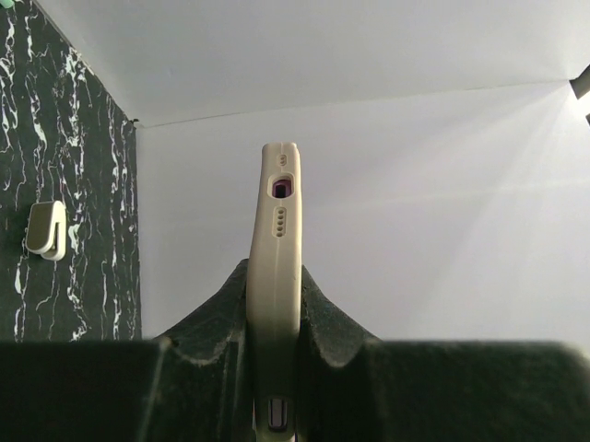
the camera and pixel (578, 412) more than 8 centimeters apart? No.
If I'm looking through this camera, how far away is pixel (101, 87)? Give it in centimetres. 67.4
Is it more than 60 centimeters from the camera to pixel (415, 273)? Yes.
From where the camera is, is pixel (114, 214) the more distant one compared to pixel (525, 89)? No.
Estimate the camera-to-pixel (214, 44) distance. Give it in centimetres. 66.3
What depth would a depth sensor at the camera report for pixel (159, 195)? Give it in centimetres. 83.1
